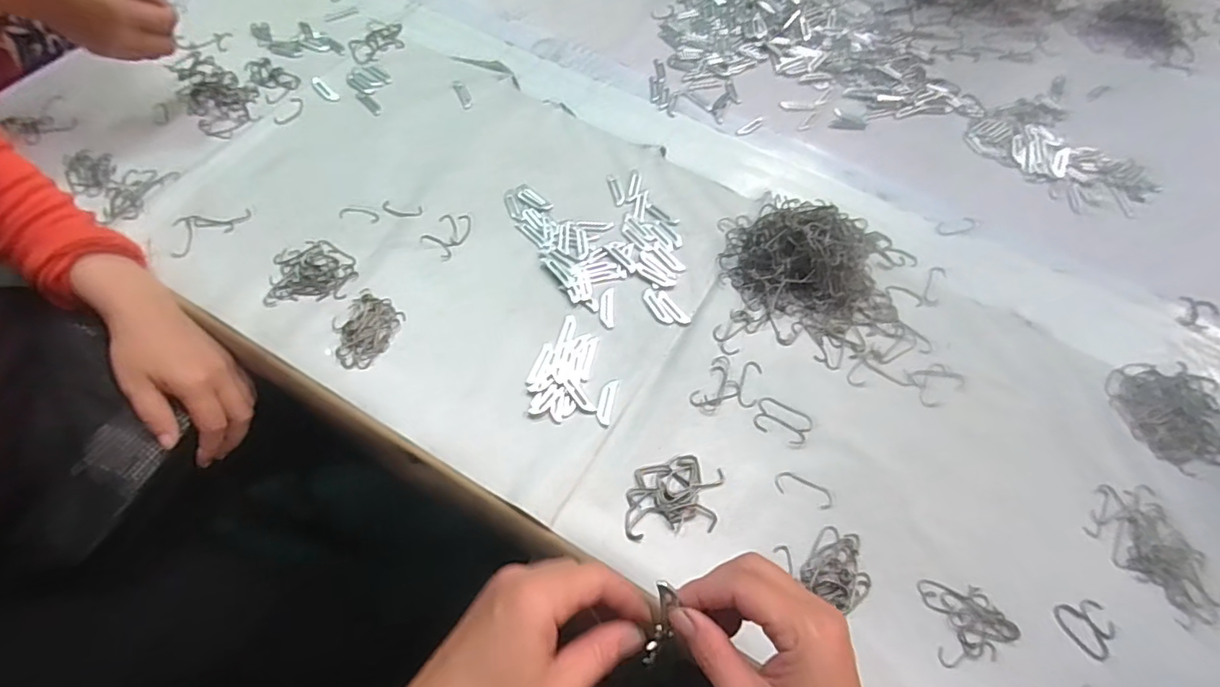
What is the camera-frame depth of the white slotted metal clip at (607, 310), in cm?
49.7
